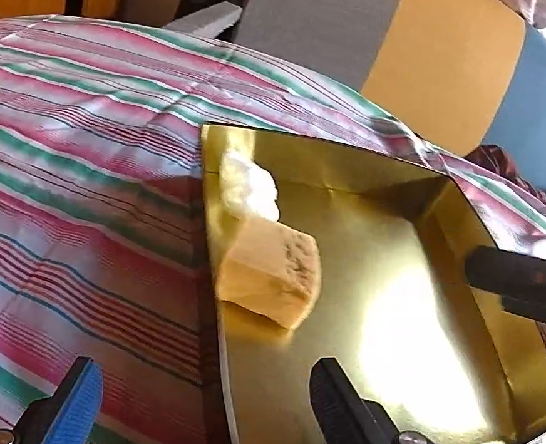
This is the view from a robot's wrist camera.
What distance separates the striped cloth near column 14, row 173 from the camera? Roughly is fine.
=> Along the camera's viewing axis, the striped cloth near column 14, row 173 is 26 centimeters out.
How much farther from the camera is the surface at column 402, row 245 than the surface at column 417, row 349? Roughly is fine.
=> In this image, the surface at column 402, row 245 is behind the surface at column 417, row 349 by roughly 8 centimeters.
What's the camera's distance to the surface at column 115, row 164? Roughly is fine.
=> The estimated depth of the surface at column 115, row 164 from the camera is 31 centimeters.
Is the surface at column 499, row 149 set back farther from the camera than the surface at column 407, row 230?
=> Yes
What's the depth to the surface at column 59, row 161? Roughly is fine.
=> The z-distance from the camera to the surface at column 59, row 161 is 29 centimeters.
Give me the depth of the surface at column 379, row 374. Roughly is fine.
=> The depth of the surface at column 379, row 374 is 24 centimeters.
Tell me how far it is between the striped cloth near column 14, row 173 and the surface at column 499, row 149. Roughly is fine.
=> Straight-line distance, the striped cloth near column 14, row 173 to the surface at column 499, row 149: 90 centimeters.
